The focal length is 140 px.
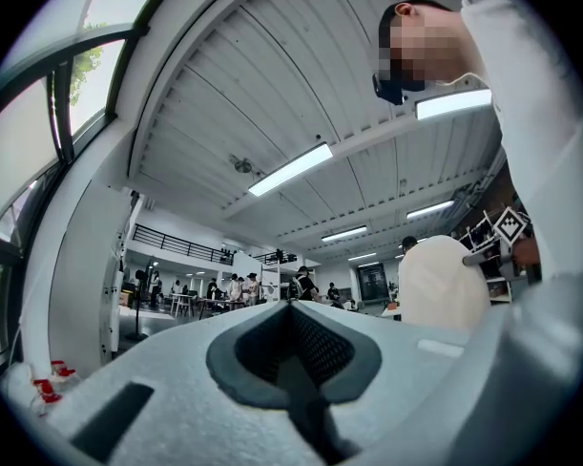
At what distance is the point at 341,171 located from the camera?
7.061 feet

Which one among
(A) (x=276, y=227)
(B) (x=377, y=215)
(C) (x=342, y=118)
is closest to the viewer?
(C) (x=342, y=118)

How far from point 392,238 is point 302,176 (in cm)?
400.4

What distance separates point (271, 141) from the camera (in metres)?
1.655

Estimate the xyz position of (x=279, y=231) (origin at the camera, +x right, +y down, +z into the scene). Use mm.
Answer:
(-350, -41, 4077)

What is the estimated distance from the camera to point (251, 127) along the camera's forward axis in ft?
4.757

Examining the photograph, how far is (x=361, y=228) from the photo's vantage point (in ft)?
10.827

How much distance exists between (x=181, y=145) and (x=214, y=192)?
1041 mm

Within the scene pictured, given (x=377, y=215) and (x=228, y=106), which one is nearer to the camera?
(x=228, y=106)

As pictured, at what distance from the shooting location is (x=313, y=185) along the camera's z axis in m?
2.447

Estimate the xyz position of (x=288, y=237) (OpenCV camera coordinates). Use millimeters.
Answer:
(-84, 127, 4260)

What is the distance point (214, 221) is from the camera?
9.673 feet

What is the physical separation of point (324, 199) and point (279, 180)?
132.4 centimetres

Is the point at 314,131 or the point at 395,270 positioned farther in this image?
the point at 395,270

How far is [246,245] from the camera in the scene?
473.5cm

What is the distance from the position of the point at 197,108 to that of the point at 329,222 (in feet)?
11.164

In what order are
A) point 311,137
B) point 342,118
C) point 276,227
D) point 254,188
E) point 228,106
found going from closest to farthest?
point 228,106 < point 342,118 < point 311,137 < point 254,188 < point 276,227

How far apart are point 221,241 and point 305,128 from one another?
4.198 metres

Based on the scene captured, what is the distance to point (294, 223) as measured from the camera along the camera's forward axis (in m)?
3.717

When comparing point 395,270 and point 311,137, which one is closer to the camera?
point 311,137

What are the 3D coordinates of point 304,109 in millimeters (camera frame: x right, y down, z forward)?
(150, -1342, 1290)

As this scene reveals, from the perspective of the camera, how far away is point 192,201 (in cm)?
252.2

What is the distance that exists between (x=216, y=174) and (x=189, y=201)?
965 millimetres
